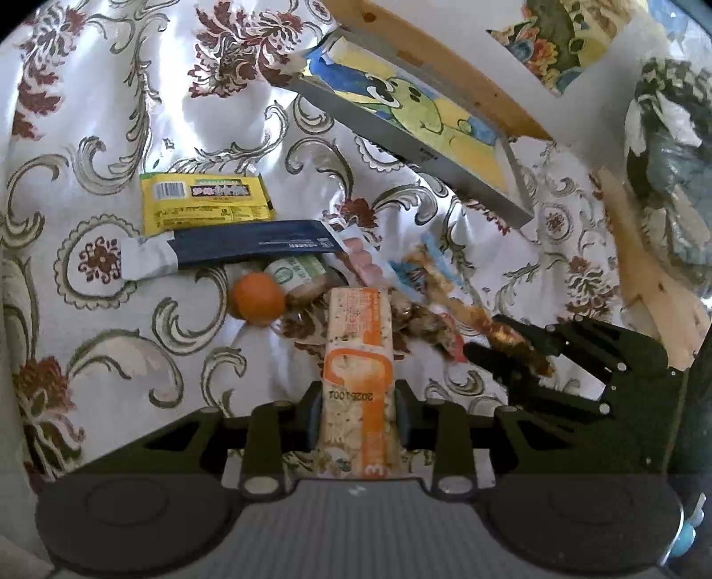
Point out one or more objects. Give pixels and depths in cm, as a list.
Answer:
- green-labelled jar [299,277]: 23.7 cm
- orange-and-white cracker pack [358,356]: 14.4 cm
- dark blue wrapper [249,245]: 22.1 cm
- yellow packet [205,201]: 22.0 cm
- grey-rimmed cartoon tray [401,112]: 40.5 cm

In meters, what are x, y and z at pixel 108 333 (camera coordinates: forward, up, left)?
(0.142, -0.013, 0.138)

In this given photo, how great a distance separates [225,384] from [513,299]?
364 mm

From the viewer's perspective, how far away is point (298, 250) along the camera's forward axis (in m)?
0.238

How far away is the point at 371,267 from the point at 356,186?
7.9 centimetres

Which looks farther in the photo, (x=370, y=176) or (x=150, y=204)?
(x=370, y=176)

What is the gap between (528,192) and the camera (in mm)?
470

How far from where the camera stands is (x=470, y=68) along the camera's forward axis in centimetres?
46.6

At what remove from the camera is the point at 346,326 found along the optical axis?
154 mm

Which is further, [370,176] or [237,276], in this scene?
[370,176]

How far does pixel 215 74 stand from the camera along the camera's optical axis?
0.236 meters

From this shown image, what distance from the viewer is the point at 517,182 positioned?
0.450 meters

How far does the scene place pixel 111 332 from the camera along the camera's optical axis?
0.144 m

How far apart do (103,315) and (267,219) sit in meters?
0.149

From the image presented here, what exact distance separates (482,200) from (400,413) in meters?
0.347

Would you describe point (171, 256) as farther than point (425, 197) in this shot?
No

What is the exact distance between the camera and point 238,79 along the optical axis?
0.810 feet

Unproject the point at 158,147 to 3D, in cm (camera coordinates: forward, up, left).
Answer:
(19.7, 12.5, 15.5)
